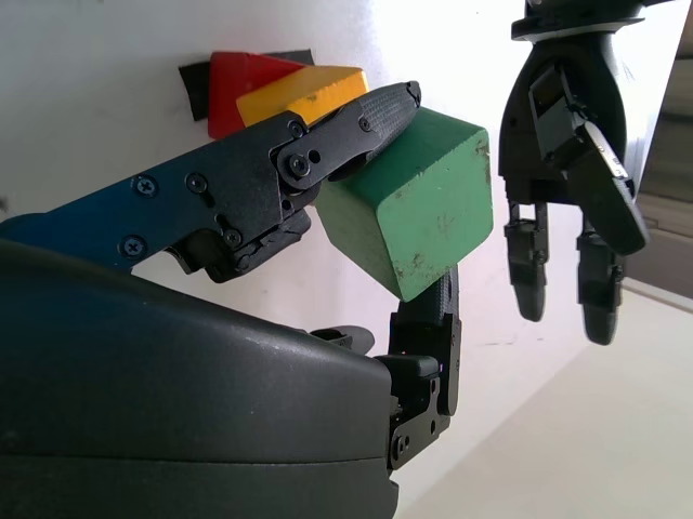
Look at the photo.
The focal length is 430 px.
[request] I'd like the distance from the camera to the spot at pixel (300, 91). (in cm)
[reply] Approx. 19.1 cm
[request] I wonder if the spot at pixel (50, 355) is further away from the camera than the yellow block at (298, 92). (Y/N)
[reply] N
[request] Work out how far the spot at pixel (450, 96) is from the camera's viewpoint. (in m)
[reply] Approx. 0.379 m
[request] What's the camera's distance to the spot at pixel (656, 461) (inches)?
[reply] Approx. 24.7 in
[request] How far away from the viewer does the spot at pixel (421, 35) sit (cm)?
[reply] Approx. 33.5 cm
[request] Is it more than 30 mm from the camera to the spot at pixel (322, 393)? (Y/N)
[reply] Y
